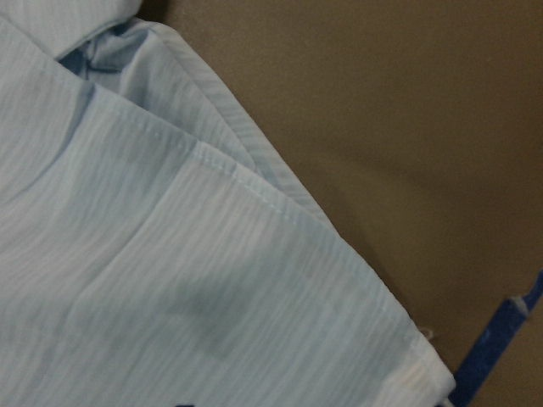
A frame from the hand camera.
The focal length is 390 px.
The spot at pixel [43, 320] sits 6.1 inches from the camera.
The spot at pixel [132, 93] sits 6.5 inches from the camera.
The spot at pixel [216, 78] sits 6.5 inches from the camera.
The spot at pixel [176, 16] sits 6.7 inches from the camera.
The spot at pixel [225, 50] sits 6.6 inches from the camera.
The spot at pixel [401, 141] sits 6.0 inches from the camera.
